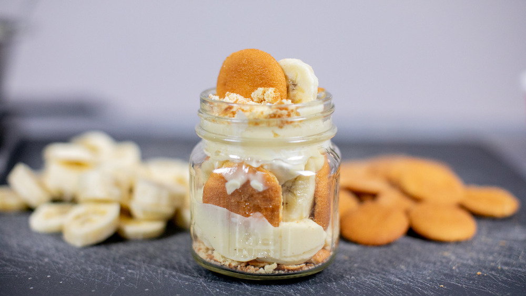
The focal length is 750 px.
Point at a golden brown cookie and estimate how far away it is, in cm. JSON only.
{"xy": [245, 192], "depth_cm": 38.3}
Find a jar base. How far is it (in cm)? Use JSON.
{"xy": [259, 273], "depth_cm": 39.6}
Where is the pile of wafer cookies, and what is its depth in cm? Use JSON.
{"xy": [413, 201], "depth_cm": 52.3}
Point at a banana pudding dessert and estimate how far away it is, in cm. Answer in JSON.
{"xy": [264, 170], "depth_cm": 38.4}
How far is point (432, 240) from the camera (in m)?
0.48
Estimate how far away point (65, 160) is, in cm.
53.3
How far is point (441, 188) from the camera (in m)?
0.53
